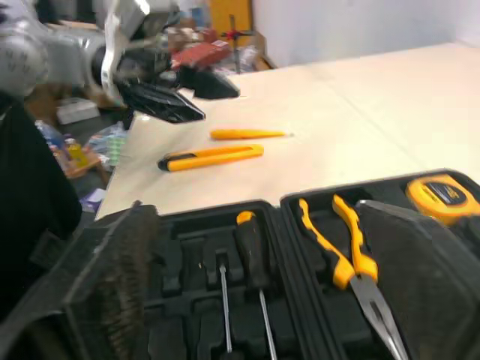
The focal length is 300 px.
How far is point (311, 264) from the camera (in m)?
0.224
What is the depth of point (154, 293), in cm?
23.3
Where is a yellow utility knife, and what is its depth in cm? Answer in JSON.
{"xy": [211, 157], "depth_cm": 38.5}
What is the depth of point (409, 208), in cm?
25.8
